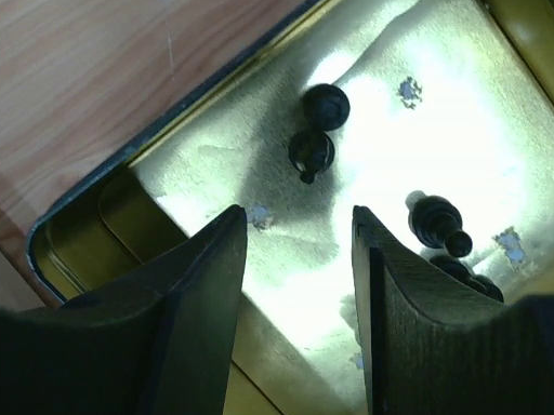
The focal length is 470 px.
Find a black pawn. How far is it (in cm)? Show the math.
Pixel: (434, 219)
Edges: (425, 245), (458, 212)
Apparent size = √((458 − 425)² + (245 − 212)²) = 47 px
Physical size ≈ 1.8 cm
Depth = focal length × physical size / apparent size = 470 × 1.8 / 47 = 18.0 cm
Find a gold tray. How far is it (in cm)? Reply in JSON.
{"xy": [498, 123], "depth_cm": 18.5}
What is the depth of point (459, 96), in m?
0.183
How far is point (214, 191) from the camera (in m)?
0.184
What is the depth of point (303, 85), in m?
0.180
